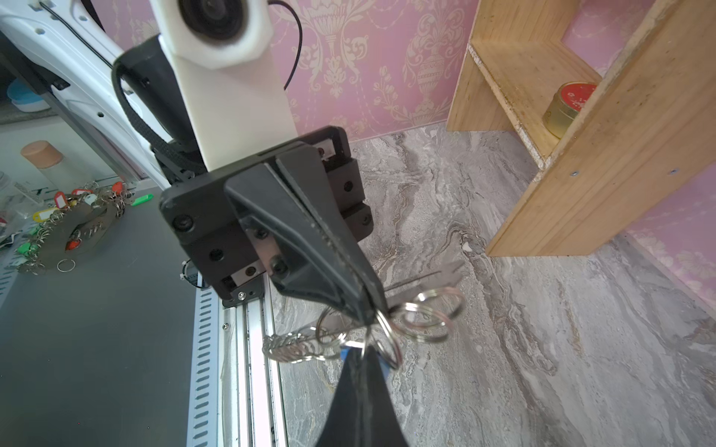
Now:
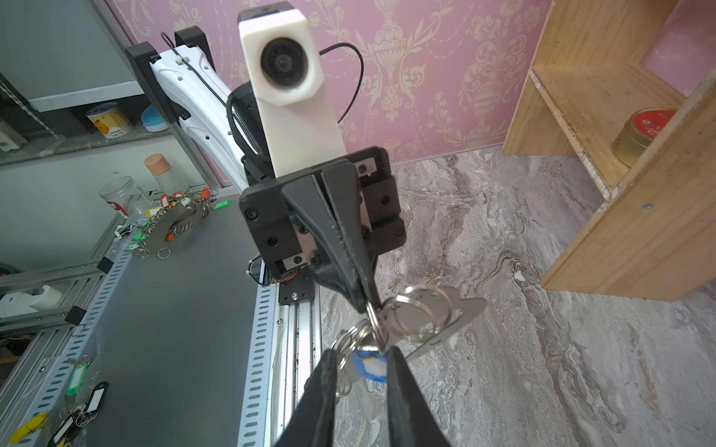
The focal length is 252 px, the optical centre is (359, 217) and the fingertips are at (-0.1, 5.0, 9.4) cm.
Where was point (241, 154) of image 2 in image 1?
[147, 143]
